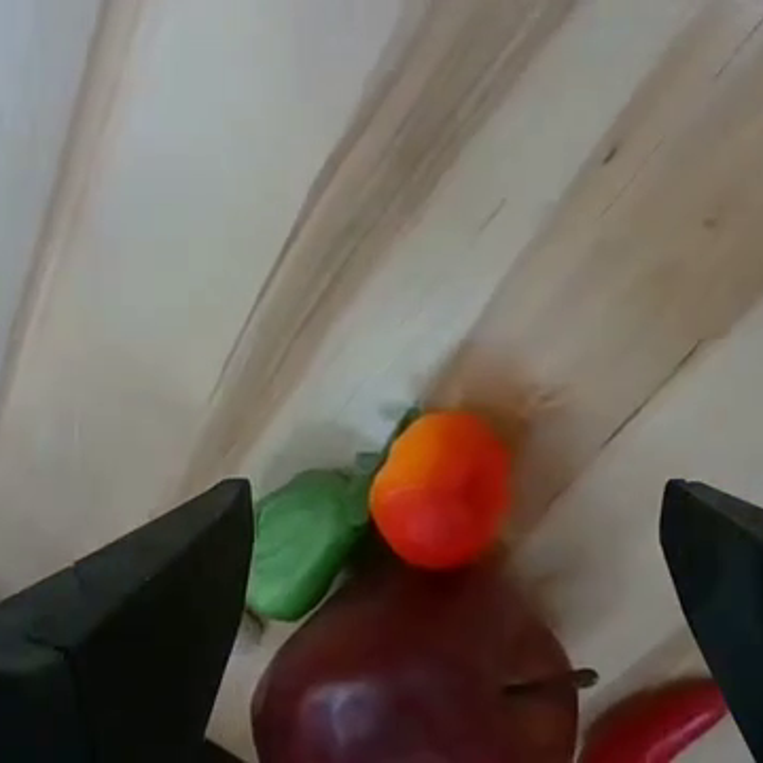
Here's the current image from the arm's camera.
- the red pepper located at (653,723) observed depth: 177 mm.
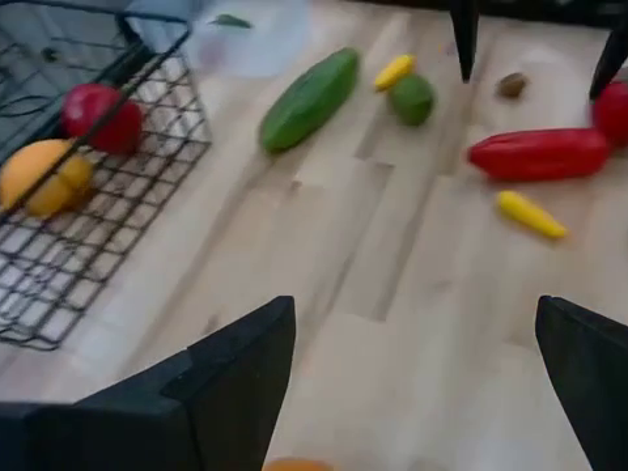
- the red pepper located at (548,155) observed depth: 367 mm.
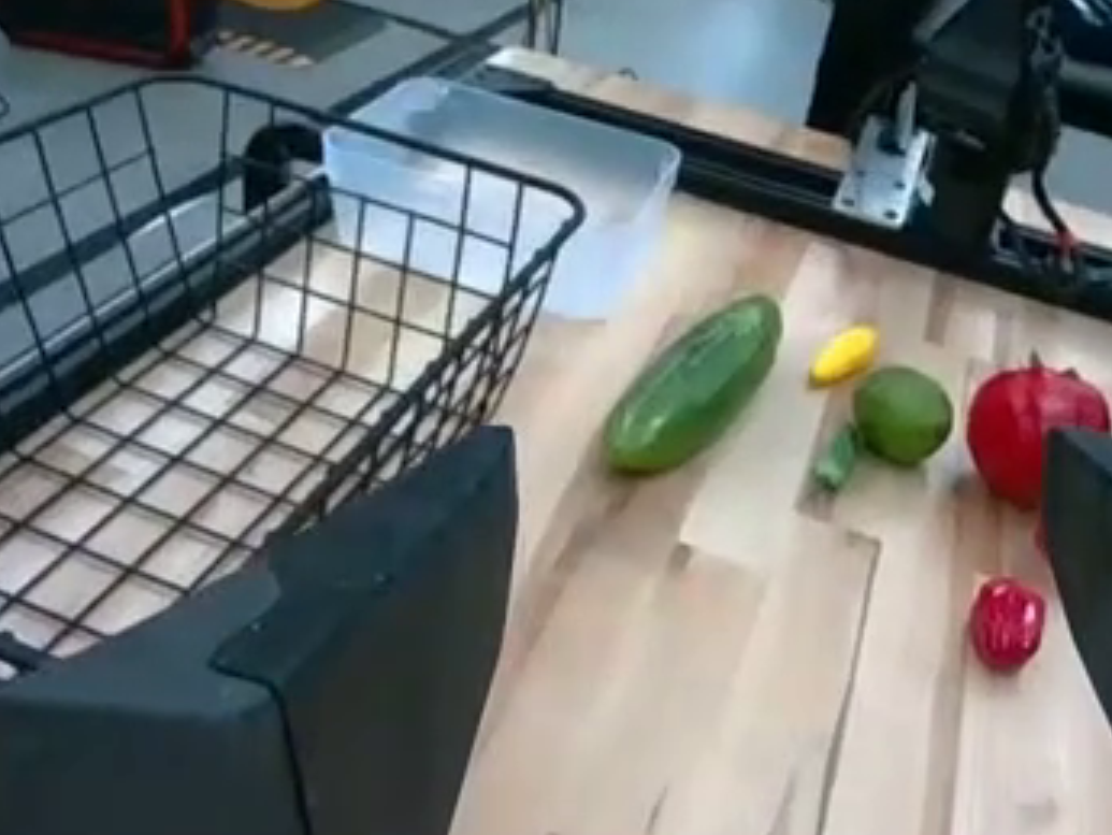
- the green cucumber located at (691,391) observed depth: 503 mm.
